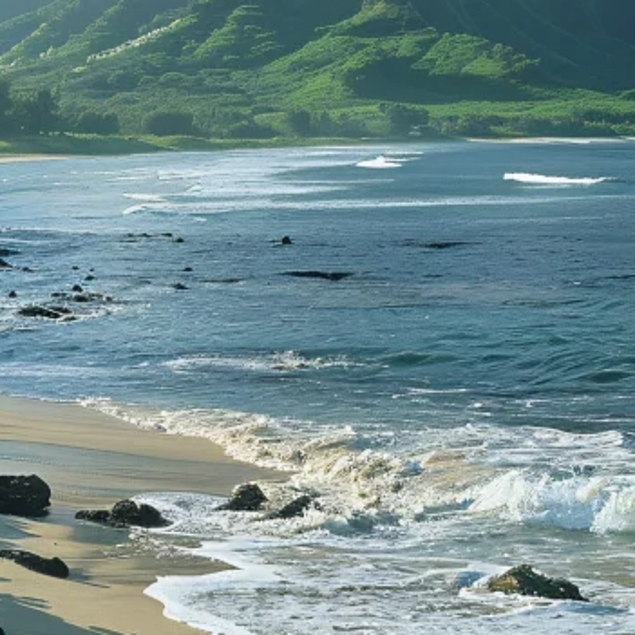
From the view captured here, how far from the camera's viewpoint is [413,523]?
1313cm

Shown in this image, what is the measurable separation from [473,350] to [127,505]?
45.8 feet

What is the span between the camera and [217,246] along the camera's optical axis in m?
46.7

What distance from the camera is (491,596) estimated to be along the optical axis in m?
10.5

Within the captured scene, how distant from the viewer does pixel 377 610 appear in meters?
9.92

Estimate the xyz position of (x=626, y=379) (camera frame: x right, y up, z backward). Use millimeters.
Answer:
(5775, -1145, -22645)

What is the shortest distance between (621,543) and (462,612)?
3.31 metres

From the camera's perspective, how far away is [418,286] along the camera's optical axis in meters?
35.5

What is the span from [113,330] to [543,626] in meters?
18.8

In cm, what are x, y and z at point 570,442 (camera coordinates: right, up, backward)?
(365, -181, -1743)

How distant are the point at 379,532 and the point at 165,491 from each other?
2758 millimetres

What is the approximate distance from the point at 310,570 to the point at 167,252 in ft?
113

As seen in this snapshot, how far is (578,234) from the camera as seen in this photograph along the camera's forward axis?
52908mm

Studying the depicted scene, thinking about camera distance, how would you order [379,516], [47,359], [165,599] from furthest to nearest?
[47,359]
[379,516]
[165,599]

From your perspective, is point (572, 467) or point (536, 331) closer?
point (572, 467)

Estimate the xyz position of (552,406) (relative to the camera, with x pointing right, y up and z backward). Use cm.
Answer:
(395, -150, -2024)

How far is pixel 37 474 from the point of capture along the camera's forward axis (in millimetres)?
13272

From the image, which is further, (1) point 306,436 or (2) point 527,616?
(1) point 306,436

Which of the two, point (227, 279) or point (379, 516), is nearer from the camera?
point (379, 516)

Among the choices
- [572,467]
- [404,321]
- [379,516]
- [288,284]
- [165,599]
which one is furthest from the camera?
[288,284]

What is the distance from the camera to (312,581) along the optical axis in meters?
10.6

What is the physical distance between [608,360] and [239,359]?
7481 millimetres

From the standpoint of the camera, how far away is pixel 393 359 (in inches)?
946
